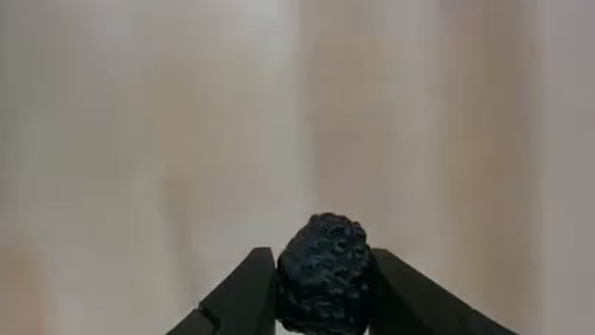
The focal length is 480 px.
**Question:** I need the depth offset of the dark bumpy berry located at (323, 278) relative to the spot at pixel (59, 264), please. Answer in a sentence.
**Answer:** That's about -82 mm.

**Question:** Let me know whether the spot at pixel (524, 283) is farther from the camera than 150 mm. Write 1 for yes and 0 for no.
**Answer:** 1

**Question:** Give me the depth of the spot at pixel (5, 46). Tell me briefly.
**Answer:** 167 mm from the camera.

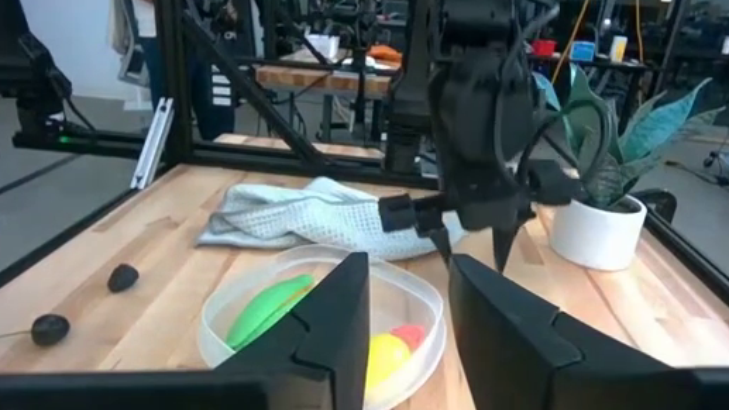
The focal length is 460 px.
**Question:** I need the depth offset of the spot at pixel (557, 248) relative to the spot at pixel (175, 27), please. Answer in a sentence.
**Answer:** That's about -108 mm.

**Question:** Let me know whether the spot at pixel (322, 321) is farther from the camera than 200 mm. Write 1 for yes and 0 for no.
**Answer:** 0

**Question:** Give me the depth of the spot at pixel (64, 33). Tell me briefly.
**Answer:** 3634 mm from the camera.

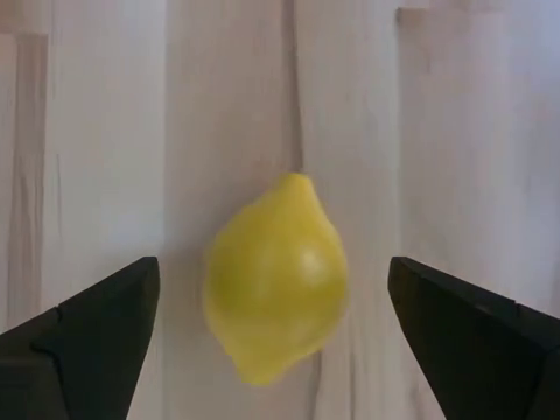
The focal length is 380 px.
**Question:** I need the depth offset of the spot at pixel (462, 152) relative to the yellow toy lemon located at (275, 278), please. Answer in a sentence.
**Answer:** That's about 50 mm.

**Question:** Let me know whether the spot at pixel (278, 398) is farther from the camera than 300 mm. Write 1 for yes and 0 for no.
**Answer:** 0

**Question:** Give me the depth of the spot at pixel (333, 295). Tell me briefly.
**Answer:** 106 mm from the camera.

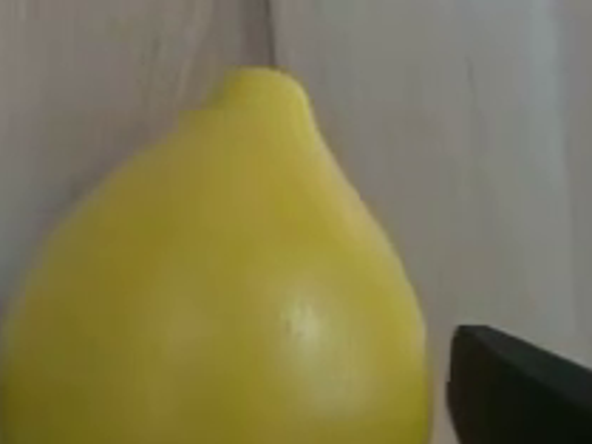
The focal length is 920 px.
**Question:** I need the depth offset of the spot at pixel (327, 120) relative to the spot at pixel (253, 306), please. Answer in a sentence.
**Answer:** That's about 38 mm.

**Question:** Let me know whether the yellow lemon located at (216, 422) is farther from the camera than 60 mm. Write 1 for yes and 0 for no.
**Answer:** 1

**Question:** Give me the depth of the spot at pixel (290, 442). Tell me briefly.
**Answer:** 85 mm from the camera.

